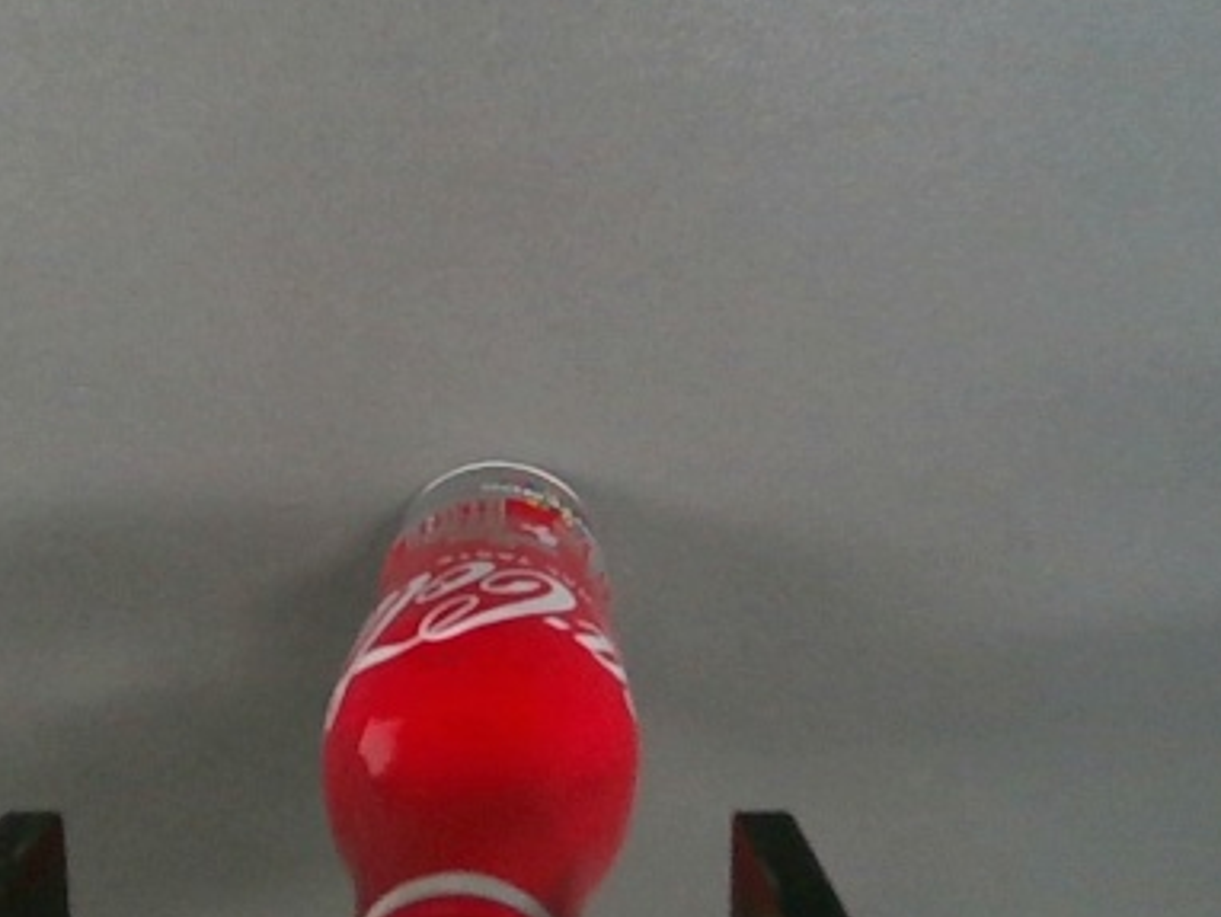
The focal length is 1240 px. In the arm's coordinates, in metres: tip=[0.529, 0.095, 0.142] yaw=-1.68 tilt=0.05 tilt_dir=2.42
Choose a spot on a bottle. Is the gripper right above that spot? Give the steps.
Bottle: pixel (484, 755)
Spot straight below the gripper: (384, 843)
Gap right in the picture ≈ 0.012 m
Gap up in the picture ≈ 0.008 m
Picture right, in the arm's axes = (cos(yaw), sin(yaw)) = (cos(-1.68), sin(-1.68)) = (-0.109, -0.994)
Picture up, in the arm's axes = (-sin(yaw), cos(yaw)) = (0.994, -0.109)
Move = gap right * picture right + gap up * picture up = 0.012 * (-0.109, -0.994) + 0.008 * (0.994, -0.109) = (0.007, -0.013) m
Goal = tip + move = (0.529, 0.095) + (0.007, -0.013) = (0.536, 0.082) m
Length of the move = sqrt(0.007^2 + (-0.013)^2) = 0.015 m
Lined up (within 0.02 m)? 0.015 < 0.02, so yes
